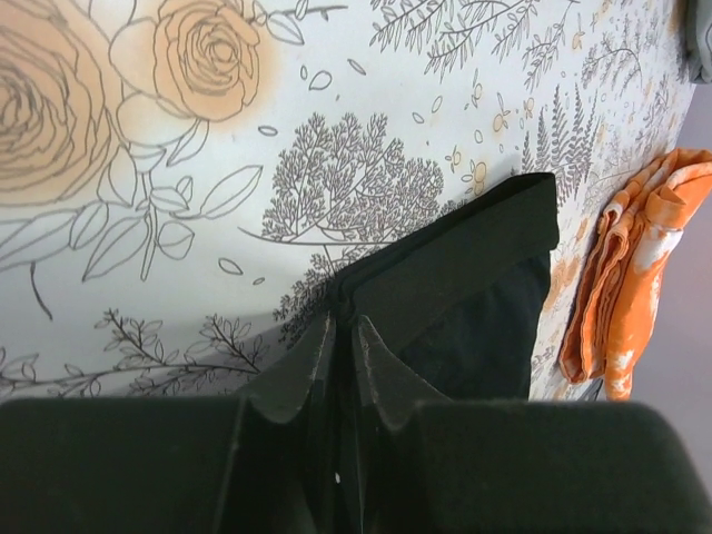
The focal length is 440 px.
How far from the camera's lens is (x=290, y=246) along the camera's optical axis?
13.1 cm

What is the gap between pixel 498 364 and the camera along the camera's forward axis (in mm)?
253

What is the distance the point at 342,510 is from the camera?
0.182 metres

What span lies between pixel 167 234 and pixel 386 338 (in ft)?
0.310

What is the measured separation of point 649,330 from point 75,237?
1.792ft

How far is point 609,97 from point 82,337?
14.05 inches

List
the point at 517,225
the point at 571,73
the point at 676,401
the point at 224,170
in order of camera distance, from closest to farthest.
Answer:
the point at 224,170 < the point at 517,225 < the point at 571,73 < the point at 676,401

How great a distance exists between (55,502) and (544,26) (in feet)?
0.816

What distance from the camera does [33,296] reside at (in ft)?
0.280

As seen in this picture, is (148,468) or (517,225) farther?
(517,225)

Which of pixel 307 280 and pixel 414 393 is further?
pixel 307 280

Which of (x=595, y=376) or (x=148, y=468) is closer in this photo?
(x=148, y=468)

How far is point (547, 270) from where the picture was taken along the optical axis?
26.5 centimetres

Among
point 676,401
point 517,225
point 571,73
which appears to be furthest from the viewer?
point 676,401

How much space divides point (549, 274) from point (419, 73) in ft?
0.557

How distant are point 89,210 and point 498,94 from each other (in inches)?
6.82

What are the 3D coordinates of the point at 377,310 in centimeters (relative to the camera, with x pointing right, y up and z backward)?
(1.1, -1.5, -16.0)

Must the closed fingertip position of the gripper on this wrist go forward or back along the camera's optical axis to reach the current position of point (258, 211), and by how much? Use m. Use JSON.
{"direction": "back", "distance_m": 0.031}

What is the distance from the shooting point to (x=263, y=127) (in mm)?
111

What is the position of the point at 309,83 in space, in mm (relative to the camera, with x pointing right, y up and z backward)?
(-10, 51, -118)

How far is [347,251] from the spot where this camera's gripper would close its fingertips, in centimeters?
2.5

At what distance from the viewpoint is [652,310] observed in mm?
458

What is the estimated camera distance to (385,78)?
13.9 centimetres

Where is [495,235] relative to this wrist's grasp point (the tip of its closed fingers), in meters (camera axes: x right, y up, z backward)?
(0.073, 0.035, -0.061)

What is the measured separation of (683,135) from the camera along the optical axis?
0.596 meters

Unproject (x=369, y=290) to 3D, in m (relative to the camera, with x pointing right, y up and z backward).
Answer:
(0.008, -0.007, -0.153)

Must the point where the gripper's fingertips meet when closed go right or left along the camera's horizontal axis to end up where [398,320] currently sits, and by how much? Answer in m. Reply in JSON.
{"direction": "right", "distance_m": 0.022}
